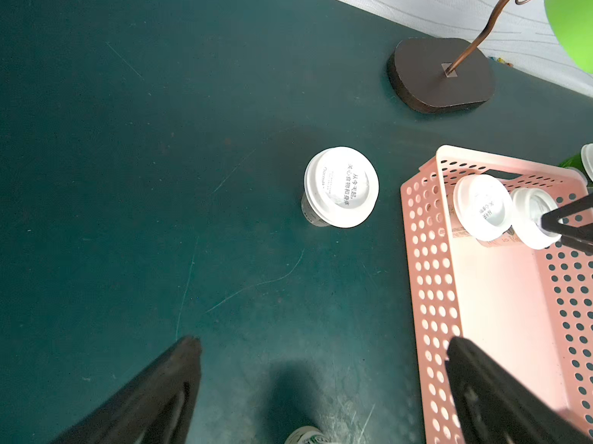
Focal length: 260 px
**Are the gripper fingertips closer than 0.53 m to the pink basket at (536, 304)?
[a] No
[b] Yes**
b

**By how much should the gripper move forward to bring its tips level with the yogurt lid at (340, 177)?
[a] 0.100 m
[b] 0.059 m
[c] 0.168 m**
c

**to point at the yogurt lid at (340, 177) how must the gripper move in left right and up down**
0.015 m to the right; 0.002 m up

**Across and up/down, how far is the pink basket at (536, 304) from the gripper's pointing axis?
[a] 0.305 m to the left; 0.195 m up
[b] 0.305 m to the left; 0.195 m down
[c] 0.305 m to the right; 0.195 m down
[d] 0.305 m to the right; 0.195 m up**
c

